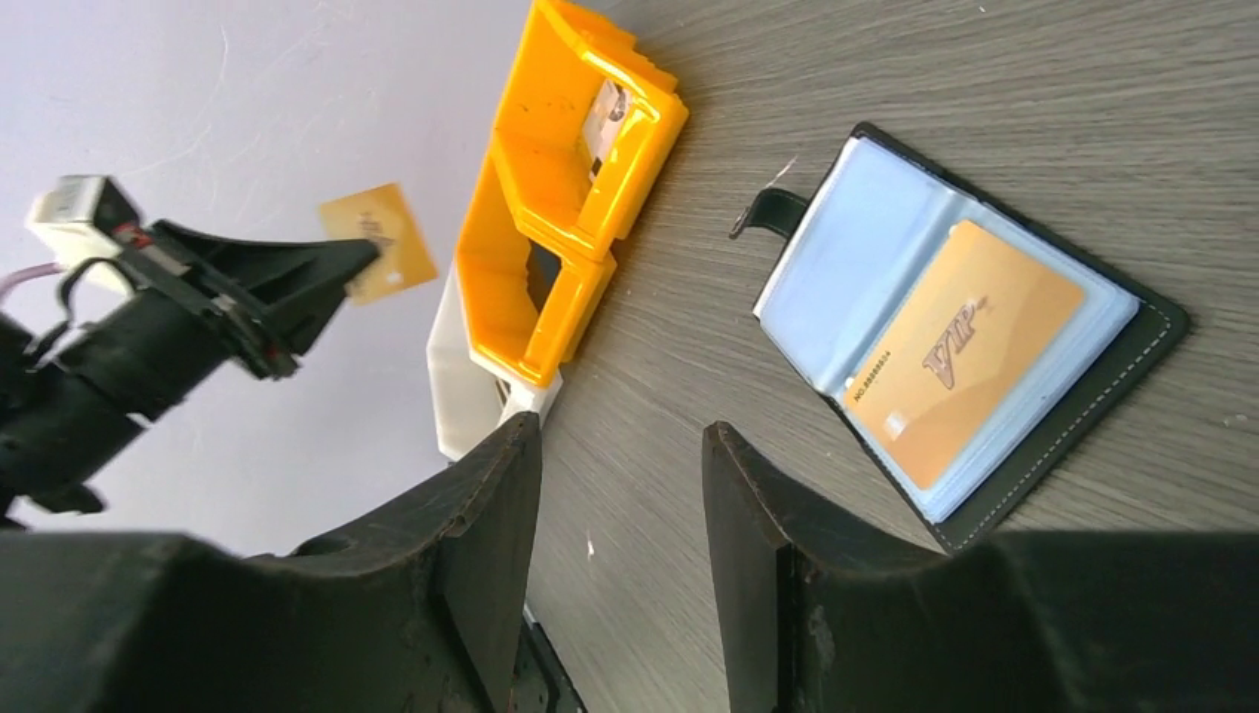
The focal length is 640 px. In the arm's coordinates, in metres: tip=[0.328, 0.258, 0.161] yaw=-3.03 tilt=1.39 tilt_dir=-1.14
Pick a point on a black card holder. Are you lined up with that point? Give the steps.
Black card holder: pixel (1155, 327)
Going straight down, the gripper lands at: (975, 475)
Error right in the image ≈ 0.059 m
Error up in the image ≈ 0.034 m
Image right, in the arm's axes = (cos(yaw), sin(yaw)) = (cos(-3.03), sin(-3.03)) = (-0.994, -0.111)
Image up, in the arm's axes = (-sin(yaw), cos(yaw)) = (0.111, -0.994)
Move = error right × image right + error up × image up = 0.059 × (-0.994, -0.111) + 0.034 × (0.111, -0.994) = (-0.055, -0.040) m
New position = tip + move = (0.328, 0.258) + (-0.055, -0.040) = (0.273, 0.218) m
Length of the move = √((-0.055)² + (-0.040)²) = 0.068 m
Lined up (within 0.02 m)? 0.068 ≥ 0.02, so no
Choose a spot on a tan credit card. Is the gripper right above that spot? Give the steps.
Tan credit card: pixel (989, 305)
Going straight down, the gripper lands at: (975, 475)
Error right in the image ≈ 0.017 m
Error up in the image ≈ 0.054 m
Image right, in the arm's axes = (cos(yaw), sin(yaw)) = (cos(-3.03), sin(-3.03)) = (-0.994, -0.111)
Image up, in the arm's axes = (-sin(yaw), cos(yaw)) = (0.111, -0.994)
Move = error right × image right + error up × image up = 0.017 × (-0.994, -0.111) + 0.054 × (0.111, -0.994) = (-0.011, -0.056) m
New position = tip + move = (0.328, 0.258) + (-0.011, -0.056) = (0.317, 0.202) m
Length of the move = √((-0.011)² + (-0.056)²) = 0.057 m
Lined up (within 0.02 m)? 0.057 ≥ 0.02, so no
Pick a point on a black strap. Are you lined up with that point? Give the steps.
Black strap: pixel (775, 211)
Going straight down, the gripper lands at: (975, 475)
Error right in the image ≈ -0.074 m
Error up in the image ≈ 0.137 m
Image right, in the arm's axes = (cos(yaw), sin(yaw)) = (cos(-3.03), sin(-3.03)) = (-0.994, -0.111)
Image up, in the arm's axes = (-sin(yaw), cos(yaw)) = (0.111, -0.994)
Move = error right × image right + error up × image up = -0.074 × (-0.994, -0.111) + 0.137 × (0.111, -0.994) = (0.089, -0.128) m
New position = tip + move = (0.328, 0.258) + (0.089, -0.128) = (0.417, 0.130) m
Length of the move = √(0.089² + (-0.128)²) = 0.156 m
Lined up (within 0.02 m)? 0.156 ≥ 0.02, so no
